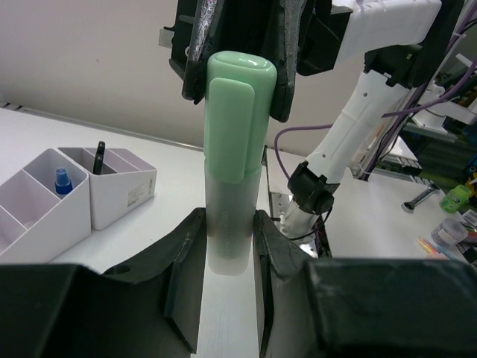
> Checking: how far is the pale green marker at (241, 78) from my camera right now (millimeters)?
94 mm
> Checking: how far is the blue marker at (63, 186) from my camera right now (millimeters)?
440 mm
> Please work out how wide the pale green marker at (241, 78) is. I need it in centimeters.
2.3 cm
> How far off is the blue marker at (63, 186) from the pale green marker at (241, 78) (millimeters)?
441 mm
